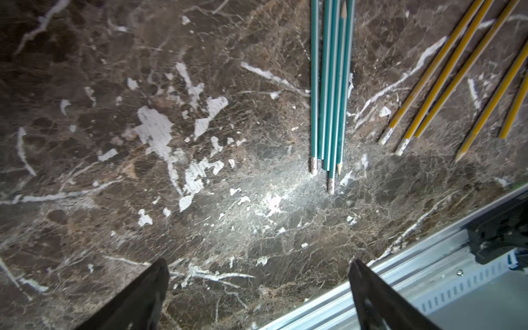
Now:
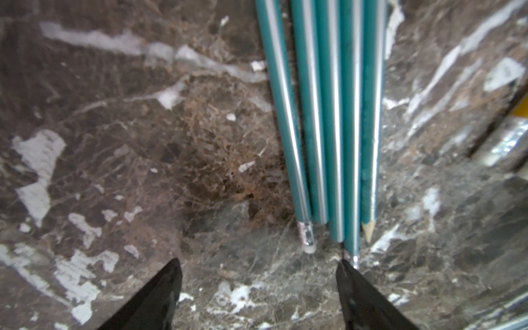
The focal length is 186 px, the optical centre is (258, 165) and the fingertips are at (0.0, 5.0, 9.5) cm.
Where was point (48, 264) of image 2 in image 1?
[185, 164]
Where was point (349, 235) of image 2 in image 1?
[332, 168]
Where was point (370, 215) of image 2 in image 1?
[341, 159]
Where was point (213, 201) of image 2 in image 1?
[277, 142]
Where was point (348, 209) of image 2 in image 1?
[332, 153]
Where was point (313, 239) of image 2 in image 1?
[316, 166]
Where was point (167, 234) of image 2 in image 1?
[252, 156]
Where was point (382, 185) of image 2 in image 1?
[345, 149]
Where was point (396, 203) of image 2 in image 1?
[351, 159]
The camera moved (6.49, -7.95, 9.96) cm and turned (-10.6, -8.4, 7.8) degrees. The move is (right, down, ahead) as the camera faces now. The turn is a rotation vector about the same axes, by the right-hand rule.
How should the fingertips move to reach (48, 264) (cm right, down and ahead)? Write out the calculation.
Match in image 1: (185, 164)
Lens distortion: small
Without the rotation = (185, 164) rotated by (10.6, 8.4, -7.8) degrees = (212, 138)
Shift in x = 212 - 48 = 164 px
Pixels from centre = 212 - 258 = -46 px
Depth = (focal length · move right - pixels from centre · move ahead) / shift = (186 · 6.49 - (-46) · 9.96) / 164 = (1207.14 - (-458.16)) / 164 = 1665.3 / 164 = 10.2 cm
Right of the camera ≈ -11.6 cm
Down from the camera ≈ 5.2 cm
From the fingertips = (right, down, depth) - fingertips = (-11.6, 5.2, 10.2) - (0.0, 5.0, 9.5) = (-11.6, 0.2, 0.7) cm
If I closed now, would that point be between the fingertips? no
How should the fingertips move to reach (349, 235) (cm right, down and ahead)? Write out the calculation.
Match in image 1: (332, 168)
Lens distortion: small
Without the rotation = (332, 168) rotated by (10.6, 8.4, -7.8) degrees = (365, 119)
Shift in y = 119 - 235 = -116 px
Pixels from centre = 119 - 165 = -46 px
Depth = (focal length · move down - pixels from centre · move ahead) / shift = (186 · (-7.95) - (-46) · 9.96) / (-116) = (-1478.7 - (-458.16)) / (-116) = -1020.54 / (-116) = 8.8 cm
Right of the camera ≈ 4.4 cm
Down from the camera ≈ 3.1 cm
From the fingertips = (right, down, depth) - fingertips = (4.4, 3.1, 8.8) - (0.0, 5.0, 9.5) = (4.4, -1.9, -0.7) cm
If I closed now, would that point be between the fingertips? no
